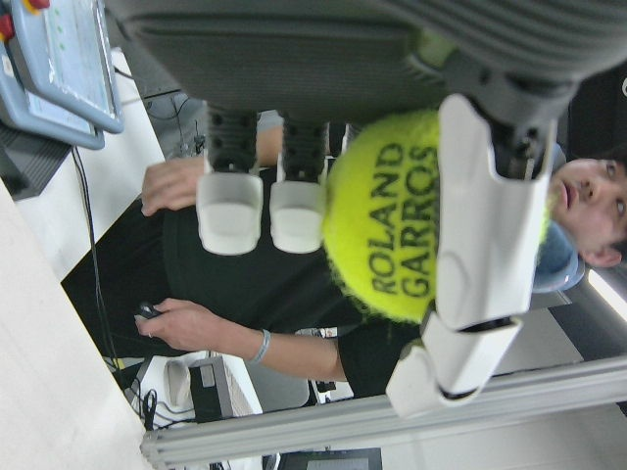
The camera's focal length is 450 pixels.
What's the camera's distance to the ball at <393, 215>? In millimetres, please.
About 108 mm.
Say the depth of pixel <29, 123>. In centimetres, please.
About 54.6 cm.
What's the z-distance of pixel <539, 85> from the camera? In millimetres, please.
About 67 mm.
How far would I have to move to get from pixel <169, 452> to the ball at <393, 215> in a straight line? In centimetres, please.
About 75.1 cm.
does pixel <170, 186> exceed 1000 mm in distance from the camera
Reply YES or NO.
NO.
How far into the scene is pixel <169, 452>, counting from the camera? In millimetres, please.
About 721 mm.
